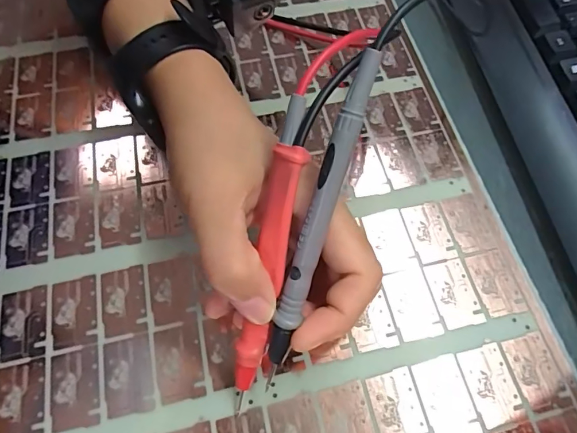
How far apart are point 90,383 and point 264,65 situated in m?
0.21

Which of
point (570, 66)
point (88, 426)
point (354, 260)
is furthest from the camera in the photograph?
point (570, 66)

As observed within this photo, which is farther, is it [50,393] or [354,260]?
[50,393]

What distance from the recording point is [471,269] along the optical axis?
8.92 inches

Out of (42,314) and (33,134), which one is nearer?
(42,314)

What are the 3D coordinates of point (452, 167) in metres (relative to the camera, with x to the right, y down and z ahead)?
(0.101, -0.030, 0.256)

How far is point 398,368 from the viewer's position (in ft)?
0.67

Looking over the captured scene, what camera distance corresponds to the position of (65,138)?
27.1cm

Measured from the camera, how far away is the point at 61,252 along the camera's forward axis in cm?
23.9

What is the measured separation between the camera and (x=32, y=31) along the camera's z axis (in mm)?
314

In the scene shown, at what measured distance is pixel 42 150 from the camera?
0.27 metres

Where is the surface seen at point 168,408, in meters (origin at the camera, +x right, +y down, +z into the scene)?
(-0.055, 0.089, 0.202)

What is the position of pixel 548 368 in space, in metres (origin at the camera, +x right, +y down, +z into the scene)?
(0.129, 0.075, 0.202)

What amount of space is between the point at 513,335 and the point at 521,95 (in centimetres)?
15.0

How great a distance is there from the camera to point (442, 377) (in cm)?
20.2

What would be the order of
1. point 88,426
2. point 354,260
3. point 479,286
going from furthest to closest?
point 479,286
point 88,426
point 354,260

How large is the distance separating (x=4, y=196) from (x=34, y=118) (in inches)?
2.22

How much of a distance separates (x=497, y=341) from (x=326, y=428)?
0.312 feet

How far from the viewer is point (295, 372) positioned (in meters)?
0.21

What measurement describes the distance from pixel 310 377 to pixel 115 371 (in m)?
0.09

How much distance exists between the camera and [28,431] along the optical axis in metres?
0.20

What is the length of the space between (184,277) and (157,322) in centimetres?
2.6

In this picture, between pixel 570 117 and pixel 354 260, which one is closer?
pixel 354 260
